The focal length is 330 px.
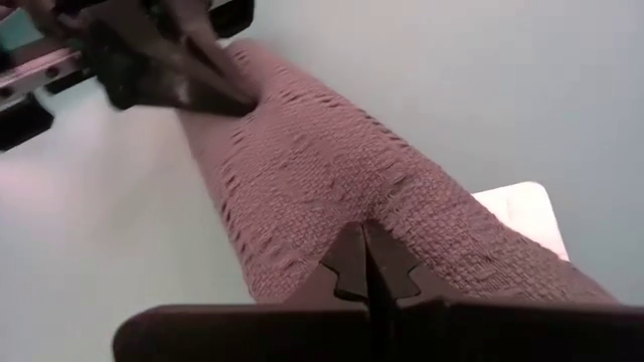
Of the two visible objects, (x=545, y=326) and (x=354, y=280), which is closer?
(x=545, y=326)

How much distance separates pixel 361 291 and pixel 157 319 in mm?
38

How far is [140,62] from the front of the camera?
0.160 metres

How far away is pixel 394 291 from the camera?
0.062 meters

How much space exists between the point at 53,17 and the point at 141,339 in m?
0.200

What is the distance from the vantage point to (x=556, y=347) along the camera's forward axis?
3.5 cm

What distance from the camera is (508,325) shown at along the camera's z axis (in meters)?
0.034

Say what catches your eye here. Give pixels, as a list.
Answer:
- tag (518, 212)

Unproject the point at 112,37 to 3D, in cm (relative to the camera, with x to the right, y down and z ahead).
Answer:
(-10.4, -7.1, 15.8)

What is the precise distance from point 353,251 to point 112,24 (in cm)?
16.6

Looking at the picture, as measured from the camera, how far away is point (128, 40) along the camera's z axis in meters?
0.156

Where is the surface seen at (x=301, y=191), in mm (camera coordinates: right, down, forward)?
(-9, 4, 135)

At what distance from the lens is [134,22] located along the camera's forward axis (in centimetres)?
16.4

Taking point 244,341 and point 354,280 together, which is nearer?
point 244,341

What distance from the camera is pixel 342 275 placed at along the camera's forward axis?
0.069 meters

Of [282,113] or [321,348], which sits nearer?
[321,348]

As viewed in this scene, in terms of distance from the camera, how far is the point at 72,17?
6.47 inches

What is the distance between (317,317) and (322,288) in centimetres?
3.0
